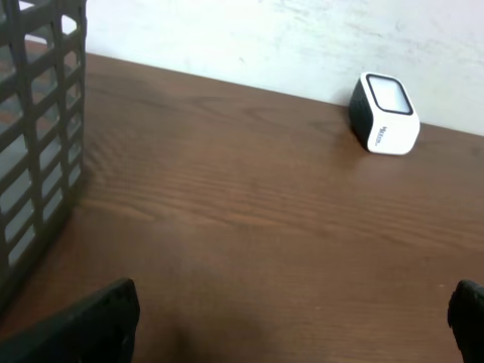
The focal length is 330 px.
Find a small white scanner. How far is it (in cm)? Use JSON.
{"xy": [384, 119], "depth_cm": 48.3}
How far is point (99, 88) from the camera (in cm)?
44.9
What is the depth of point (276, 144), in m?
0.46
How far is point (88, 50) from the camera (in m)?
0.52
